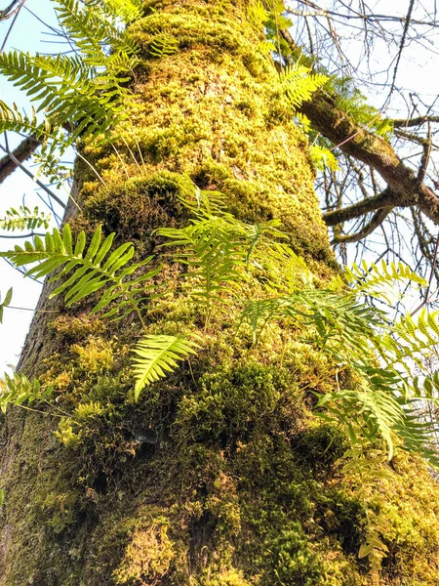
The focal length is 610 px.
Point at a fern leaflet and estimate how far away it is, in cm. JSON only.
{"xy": [159, 357], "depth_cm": 92.9}
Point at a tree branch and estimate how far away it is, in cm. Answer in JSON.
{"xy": [362, 207], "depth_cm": 282.6}
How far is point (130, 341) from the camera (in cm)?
115.9
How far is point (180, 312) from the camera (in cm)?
117.2
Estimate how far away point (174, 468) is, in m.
0.98
